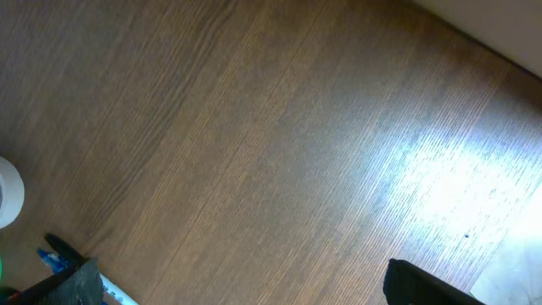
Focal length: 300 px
For the next grasp on the blue pen, shift left or shift right?
[1] right [2] left
2
From the tips of the fingers, how far forward along the approach axis is the blue pen?
[1] 18.3 cm [2] 9.9 cm [3] 34.1 cm
1
